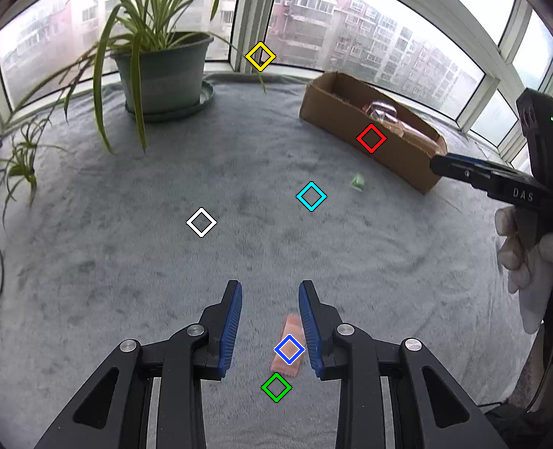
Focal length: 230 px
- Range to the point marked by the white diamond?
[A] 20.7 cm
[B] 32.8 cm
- [A]
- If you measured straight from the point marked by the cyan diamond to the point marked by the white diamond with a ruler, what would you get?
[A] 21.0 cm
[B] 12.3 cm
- [B]
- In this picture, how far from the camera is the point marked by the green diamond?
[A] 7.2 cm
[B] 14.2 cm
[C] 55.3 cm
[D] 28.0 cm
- [B]
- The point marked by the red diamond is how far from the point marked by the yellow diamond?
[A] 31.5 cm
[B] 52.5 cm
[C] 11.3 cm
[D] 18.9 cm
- [A]
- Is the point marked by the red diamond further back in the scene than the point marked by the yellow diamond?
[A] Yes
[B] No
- [B]
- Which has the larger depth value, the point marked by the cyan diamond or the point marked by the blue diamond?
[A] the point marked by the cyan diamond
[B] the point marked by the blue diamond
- [A]
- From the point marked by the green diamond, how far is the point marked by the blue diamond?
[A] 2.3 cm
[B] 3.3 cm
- [B]
